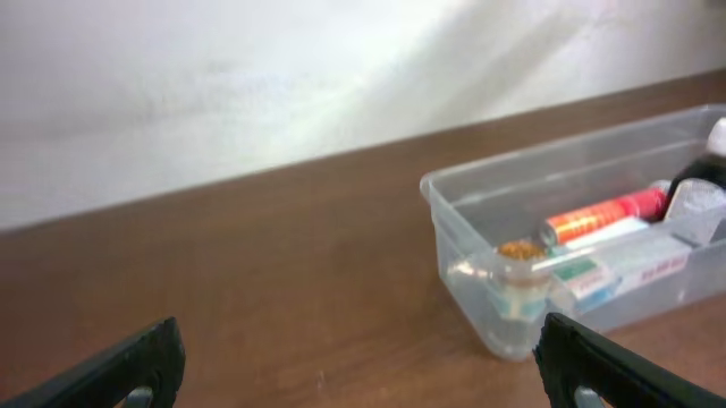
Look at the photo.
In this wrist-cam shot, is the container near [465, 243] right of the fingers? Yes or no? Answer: yes
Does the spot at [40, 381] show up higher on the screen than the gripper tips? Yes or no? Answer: no
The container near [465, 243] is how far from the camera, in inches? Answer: 9.5 inches
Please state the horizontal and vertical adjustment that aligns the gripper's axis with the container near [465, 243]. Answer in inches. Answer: right by 2.6 inches, then down by 2.2 inches
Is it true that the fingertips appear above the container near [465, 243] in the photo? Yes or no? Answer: no
